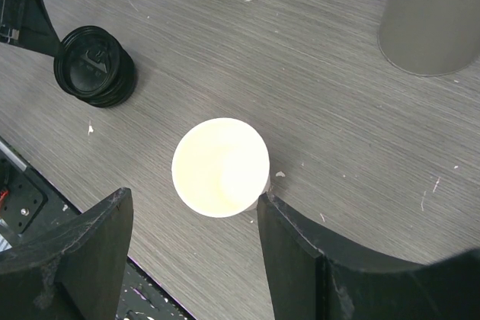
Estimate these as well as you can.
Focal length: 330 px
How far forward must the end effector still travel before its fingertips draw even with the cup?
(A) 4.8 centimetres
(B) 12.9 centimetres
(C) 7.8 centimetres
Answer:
(B) 12.9 centimetres
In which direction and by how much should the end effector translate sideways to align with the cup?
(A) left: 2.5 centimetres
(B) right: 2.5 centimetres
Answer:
(B) right: 2.5 centimetres
